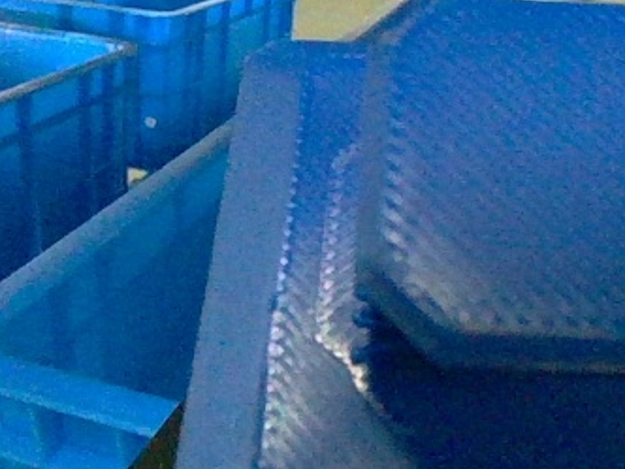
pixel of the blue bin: (81, 338)
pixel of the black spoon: not found
